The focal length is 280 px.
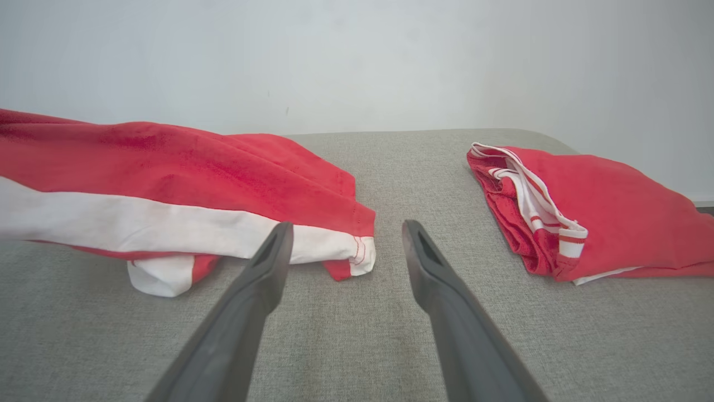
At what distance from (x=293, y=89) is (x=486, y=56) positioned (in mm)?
391

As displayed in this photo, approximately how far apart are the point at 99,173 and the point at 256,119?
0.461 m

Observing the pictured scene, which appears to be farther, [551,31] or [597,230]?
[551,31]

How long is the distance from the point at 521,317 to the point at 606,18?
0.660 metres

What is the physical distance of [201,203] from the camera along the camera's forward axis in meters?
0.197

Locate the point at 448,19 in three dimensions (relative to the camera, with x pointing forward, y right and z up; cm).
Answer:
(50.2, 16.7, 37.3)

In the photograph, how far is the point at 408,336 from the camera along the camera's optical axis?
169mm

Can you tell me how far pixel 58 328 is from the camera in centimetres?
17.3

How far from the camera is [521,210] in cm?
23.3

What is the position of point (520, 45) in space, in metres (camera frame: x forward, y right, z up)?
(0.526, 0.314, 0.342)

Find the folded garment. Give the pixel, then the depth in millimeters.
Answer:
(585, 206), 214 millimeters

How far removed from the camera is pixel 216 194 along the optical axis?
200 mm

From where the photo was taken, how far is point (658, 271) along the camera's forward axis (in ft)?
0.641

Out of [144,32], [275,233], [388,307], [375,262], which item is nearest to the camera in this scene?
[275,233]

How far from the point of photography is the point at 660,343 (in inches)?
6.37

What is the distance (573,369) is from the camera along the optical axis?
153mm

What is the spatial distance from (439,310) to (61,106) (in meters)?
0.861

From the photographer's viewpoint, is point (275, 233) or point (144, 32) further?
point (144, 32)
